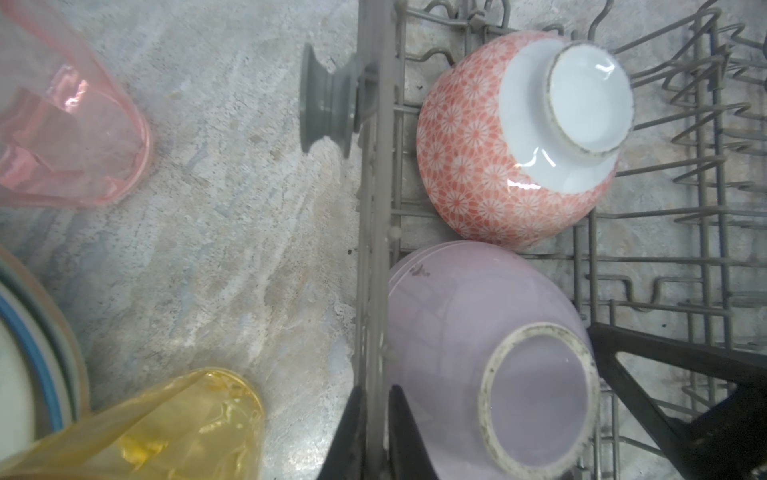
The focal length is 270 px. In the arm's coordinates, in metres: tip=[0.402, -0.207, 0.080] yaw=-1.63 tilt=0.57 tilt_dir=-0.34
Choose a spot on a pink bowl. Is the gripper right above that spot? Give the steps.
Pink bowl: pixel (518, 137)
Spot straight below the gripper: (355, 349)
Error right in the picture ≈ 0.065 m
Error up in the picture ≈ 0.097 m
Picture right, in the arm's axes = (cos(yaw), sin(yaw)) = (cos(-1.63), sin(-1.63)) = (-0.059, -0.998)
Picture up, in the arm's axes = (-sin(yaw), cos(yaw)) = (0.998, -0.059)
Move = error right · picture right + error up · picture up = 0.065 · (-0.059, -0.998) + 0.097 · (0.998, -0.059) = (0.093, -0.071) m
Target = tip + move = (0.402, -0.207) + (0.093, -0.071) = (0.495, -0.278) m
Distance to move = √(0.093² + (-0.071)²) = 0.117 m
Lined up (within 0.02 m)? 0.117 ≥ 0.02, so no
